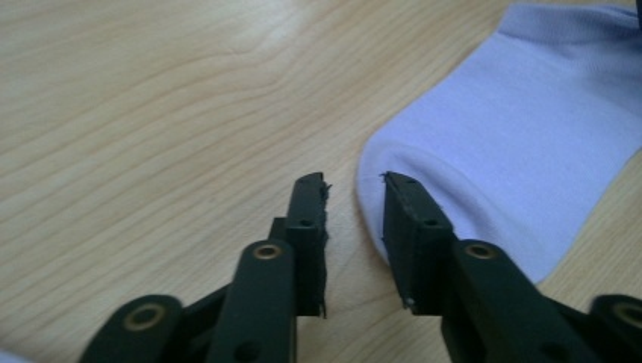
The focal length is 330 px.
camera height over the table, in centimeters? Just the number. 11.6
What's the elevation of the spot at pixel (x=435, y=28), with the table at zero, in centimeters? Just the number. 0.0
